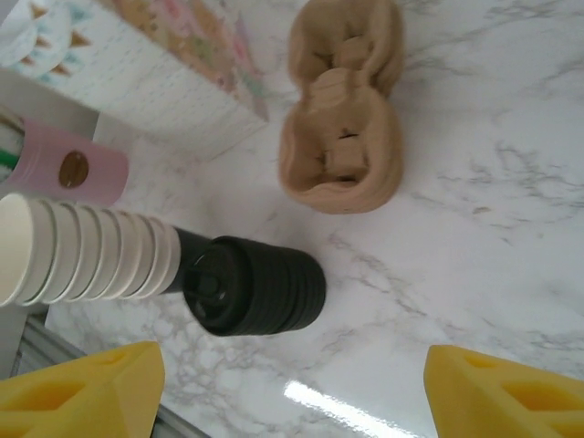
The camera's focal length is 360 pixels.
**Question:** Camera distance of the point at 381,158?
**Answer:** 28.5 centimeters

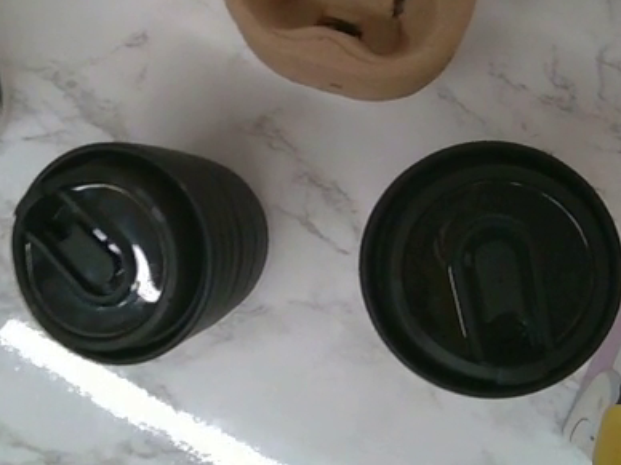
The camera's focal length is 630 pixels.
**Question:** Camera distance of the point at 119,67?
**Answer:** 34.0 centimeters

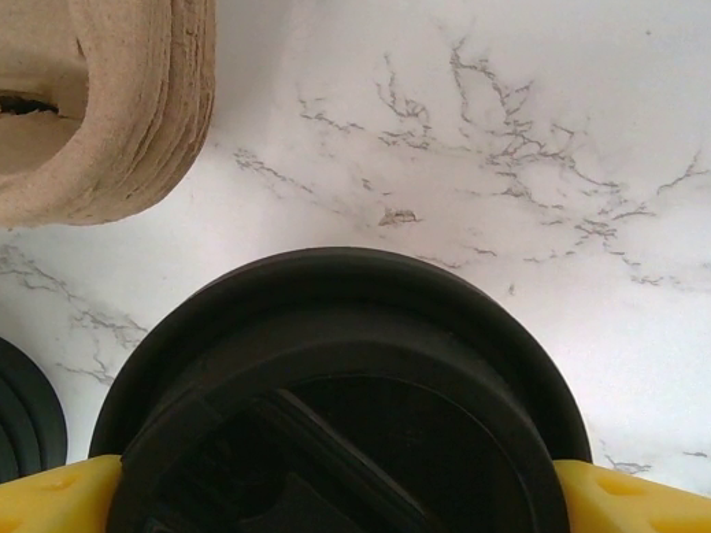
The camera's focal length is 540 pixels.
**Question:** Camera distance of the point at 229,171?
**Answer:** 19.2 centimeters

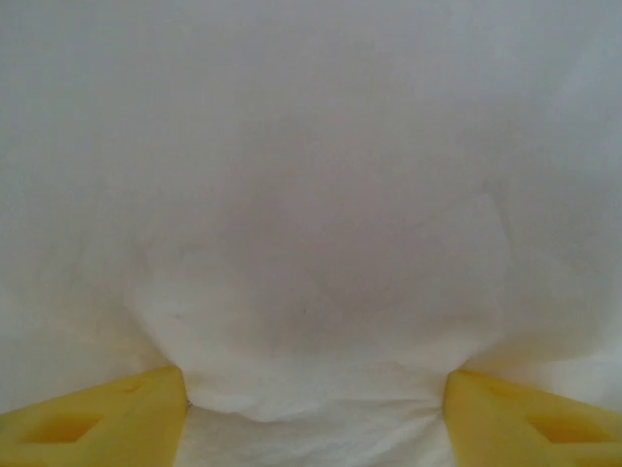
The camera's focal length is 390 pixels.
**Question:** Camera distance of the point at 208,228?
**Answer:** 8.5 centimeters

